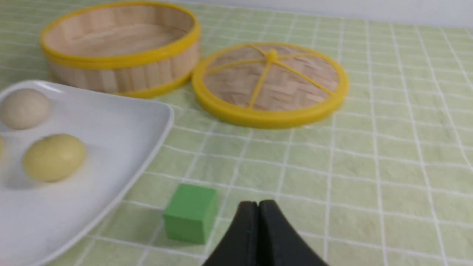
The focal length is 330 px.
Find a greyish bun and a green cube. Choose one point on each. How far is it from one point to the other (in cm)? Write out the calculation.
Greyish bun: at (24, 108), depth ≈ 38.1 cm
Green cube: at (190, 212), depth ≈ 26.6 cm
Offset across the image ≈ 22.6 cm
Depth offset = 38.1 − 26.6 = 11.5 cm
Straight-line distance = √(offset across the image² + depth offset²) = √(22.6² + 11.5²) = 25.4 cm
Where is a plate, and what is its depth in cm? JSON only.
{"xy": [122, 155], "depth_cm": 36.3}
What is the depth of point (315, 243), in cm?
28.3
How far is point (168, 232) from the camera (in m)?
0.280
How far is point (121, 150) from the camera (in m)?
0.368
